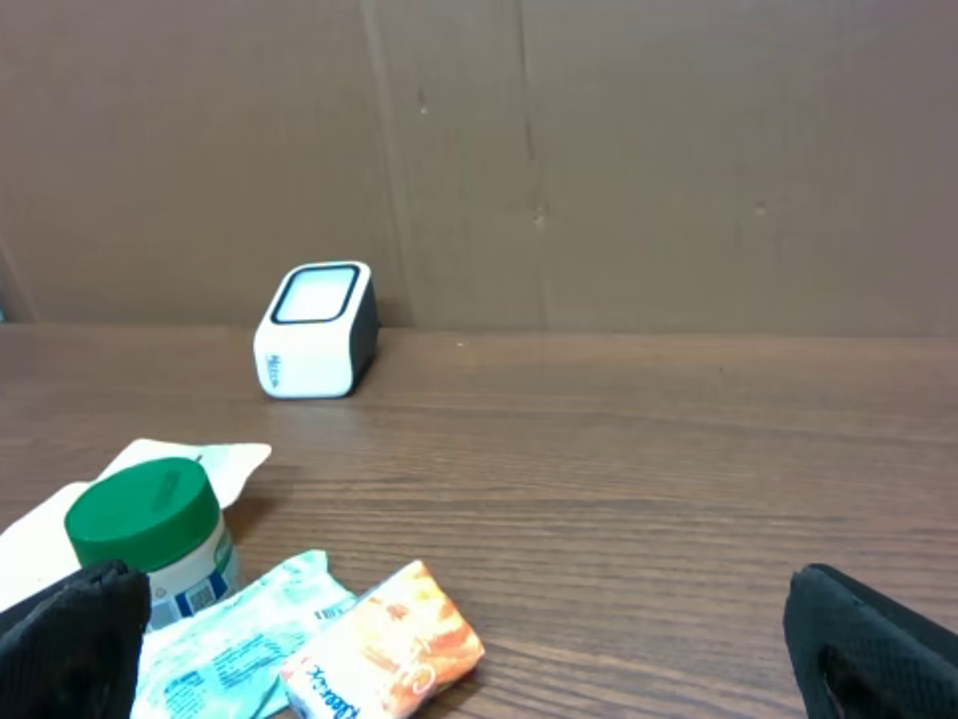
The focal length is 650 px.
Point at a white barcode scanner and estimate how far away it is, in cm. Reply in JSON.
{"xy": [318, 328], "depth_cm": 56.2}
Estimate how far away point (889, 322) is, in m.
0.549
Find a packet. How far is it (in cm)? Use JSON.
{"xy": [398, 650], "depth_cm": 27.4}
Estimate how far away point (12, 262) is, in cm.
90.7
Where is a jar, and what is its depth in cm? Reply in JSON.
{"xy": [146, 518], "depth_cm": 29.8}
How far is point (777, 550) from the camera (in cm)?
34.8
